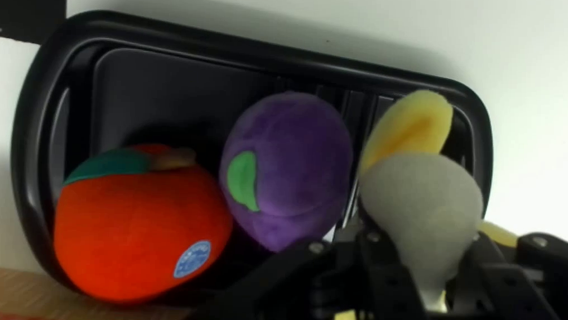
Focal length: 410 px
- camera depth of the spot at column 474, row 49: 24 centimetres
- the spot at column 223, row 199 to the spot at column 427, row 70 straight line: 14 centimetres
- Euclidean the spot at column 344, row 14–the spot at column 196, row 63: 9 centimetres
- foreground pick, the spot at column 223, row 199 vs the spot at column 427, row 70: The spot at column 223, row 199
- 3D distance between the spot at column 474, row 49 and the spot at column 25, row 254: 30 centimetres
- the spot at column 196, row 63 depth: 23 centimetres
